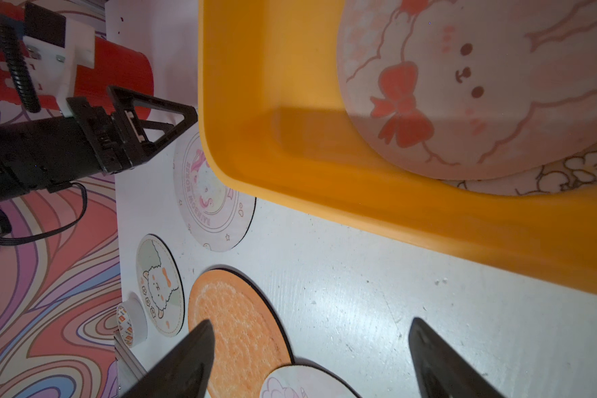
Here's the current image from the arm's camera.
Question: What's the left-right and up-down distance between where the gripper is pointing and the bunny coaster at (x=491, y=88) in millimeters? Just the number. Use signs: + is left and down.
Answer: -105, -84

Question: Robot, how far forward along the gripper's pointing direction is the bunny coaster at (x=491, y=88) from your fingertips in millimeters? Just the number.
Answer: 89

